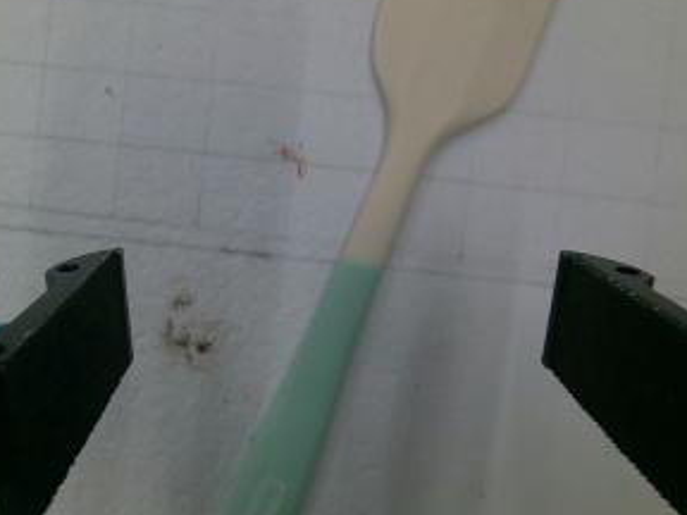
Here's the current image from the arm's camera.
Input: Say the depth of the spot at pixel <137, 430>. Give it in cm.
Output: 14.1
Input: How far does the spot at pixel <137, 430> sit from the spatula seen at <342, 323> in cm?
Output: 6.5
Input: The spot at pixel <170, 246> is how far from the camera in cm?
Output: 13.9
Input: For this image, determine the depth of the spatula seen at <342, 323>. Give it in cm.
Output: 14.2
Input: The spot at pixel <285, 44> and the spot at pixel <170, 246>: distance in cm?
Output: 6.4
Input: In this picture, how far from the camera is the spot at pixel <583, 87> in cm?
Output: 14.4
